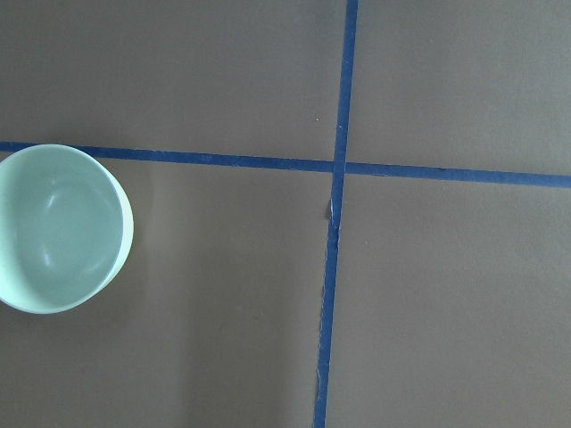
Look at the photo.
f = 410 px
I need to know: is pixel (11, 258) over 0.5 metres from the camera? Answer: no
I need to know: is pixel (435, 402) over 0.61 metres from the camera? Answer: no
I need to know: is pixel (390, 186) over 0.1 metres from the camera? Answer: yes
